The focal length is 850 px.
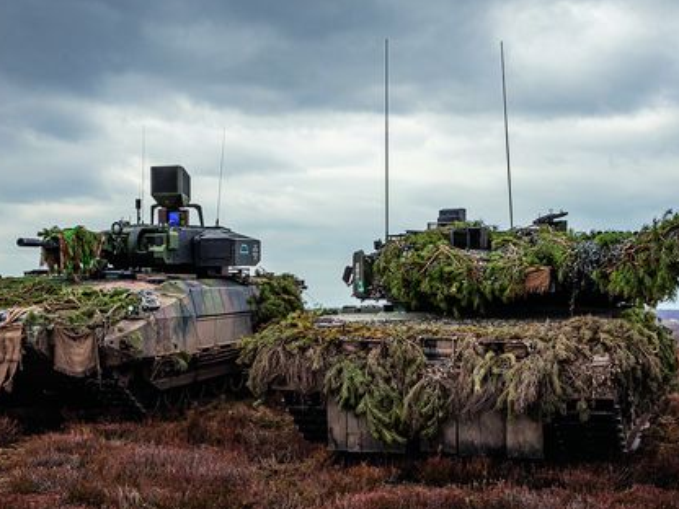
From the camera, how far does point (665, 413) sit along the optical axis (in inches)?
536

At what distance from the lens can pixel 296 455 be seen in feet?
31.4

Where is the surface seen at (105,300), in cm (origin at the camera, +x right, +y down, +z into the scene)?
(-323, 64, 1178)

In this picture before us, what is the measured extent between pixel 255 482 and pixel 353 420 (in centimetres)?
115

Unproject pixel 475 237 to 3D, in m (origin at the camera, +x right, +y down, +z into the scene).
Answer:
(1.63, -0.20, 10.23)

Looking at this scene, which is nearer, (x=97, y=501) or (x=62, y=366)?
(x=97, y=501)

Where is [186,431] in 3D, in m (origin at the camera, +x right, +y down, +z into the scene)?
(-2.02, 2.35, 11.27)

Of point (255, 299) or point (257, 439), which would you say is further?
point (255, 299)

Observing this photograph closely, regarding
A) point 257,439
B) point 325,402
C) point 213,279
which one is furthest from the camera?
point 213,279

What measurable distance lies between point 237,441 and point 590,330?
4798mm

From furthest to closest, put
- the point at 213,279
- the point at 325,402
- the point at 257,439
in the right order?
1. the point at 213,279
2. the point at 257,439
3. the point at 325,402

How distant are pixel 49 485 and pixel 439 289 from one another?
4.57 m

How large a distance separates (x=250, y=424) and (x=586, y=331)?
18.9ft

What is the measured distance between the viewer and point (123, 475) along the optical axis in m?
8.32

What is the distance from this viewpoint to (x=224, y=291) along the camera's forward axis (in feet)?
47.8

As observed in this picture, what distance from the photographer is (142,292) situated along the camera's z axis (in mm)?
12225

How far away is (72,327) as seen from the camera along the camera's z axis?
36.4 ft

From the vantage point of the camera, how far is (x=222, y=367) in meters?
14.7

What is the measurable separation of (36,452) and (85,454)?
579 mm

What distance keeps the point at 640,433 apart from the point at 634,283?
2.97m

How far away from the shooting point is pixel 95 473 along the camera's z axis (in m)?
8.52

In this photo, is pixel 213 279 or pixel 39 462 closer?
pixel 39 462

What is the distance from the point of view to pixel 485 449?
826cm
